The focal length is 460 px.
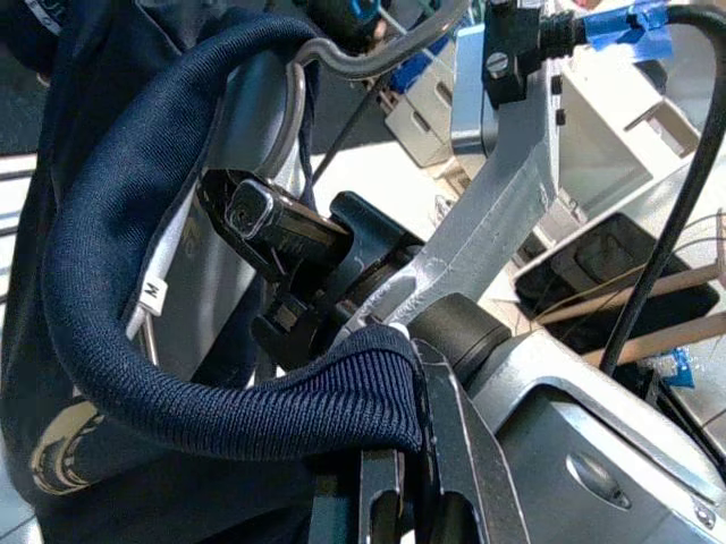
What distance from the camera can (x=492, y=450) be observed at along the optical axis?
0.237 ft

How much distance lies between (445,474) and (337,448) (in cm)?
1.6

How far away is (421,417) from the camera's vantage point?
0.073m

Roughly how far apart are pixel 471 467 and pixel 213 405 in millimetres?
41

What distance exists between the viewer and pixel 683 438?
0.104 meters

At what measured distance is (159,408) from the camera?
7.4cm

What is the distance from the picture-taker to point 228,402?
0.072 meters

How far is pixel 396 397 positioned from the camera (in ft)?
0.241

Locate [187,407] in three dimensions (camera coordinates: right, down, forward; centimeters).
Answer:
(-2.9, 2.2, 7.3)

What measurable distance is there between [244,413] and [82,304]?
4.6 centimetres

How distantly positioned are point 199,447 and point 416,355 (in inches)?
1.62

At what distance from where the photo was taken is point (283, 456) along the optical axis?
70 mm

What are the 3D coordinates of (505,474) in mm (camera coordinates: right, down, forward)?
(21, 31, 70)

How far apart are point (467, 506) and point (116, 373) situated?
2.42 inches

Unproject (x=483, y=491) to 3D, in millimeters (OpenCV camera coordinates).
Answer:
(16, 31, 64)

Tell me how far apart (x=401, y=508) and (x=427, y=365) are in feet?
0.087

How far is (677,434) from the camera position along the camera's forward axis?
0.105 metres

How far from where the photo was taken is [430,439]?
0.230ft
